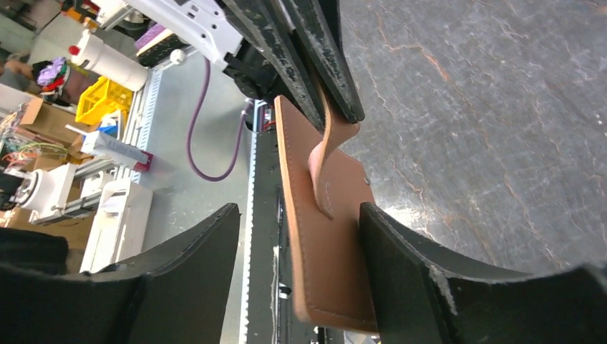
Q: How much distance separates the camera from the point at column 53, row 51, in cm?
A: 389.6 centimetres
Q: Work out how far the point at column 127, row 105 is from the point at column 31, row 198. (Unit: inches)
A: 78.0 inches
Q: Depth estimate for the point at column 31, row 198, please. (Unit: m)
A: 0.789 metres
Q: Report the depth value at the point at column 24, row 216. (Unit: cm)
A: 94.1 centimetres
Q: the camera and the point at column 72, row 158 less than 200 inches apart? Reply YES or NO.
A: YES
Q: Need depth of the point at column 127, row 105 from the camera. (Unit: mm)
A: 2520 millimetres
